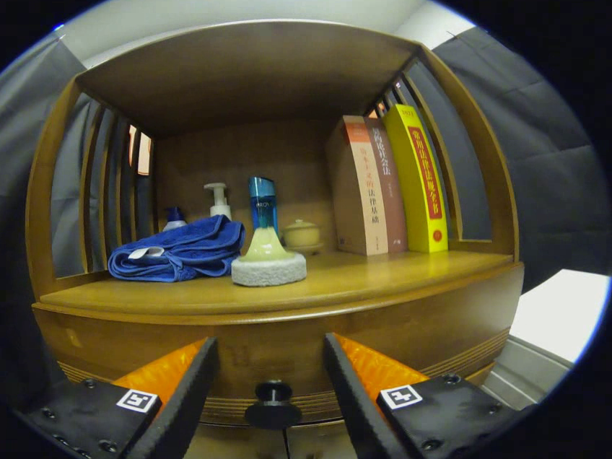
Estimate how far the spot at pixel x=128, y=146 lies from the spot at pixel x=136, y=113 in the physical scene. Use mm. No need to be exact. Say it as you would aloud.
Ninety-three millimetres
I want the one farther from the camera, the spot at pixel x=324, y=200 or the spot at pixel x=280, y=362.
The spot at pixel x=324, y=200
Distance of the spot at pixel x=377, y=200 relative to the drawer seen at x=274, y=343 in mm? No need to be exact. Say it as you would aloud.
Three hundred twelve millimetres
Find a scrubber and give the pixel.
x=268, y=261
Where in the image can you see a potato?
Potato not found
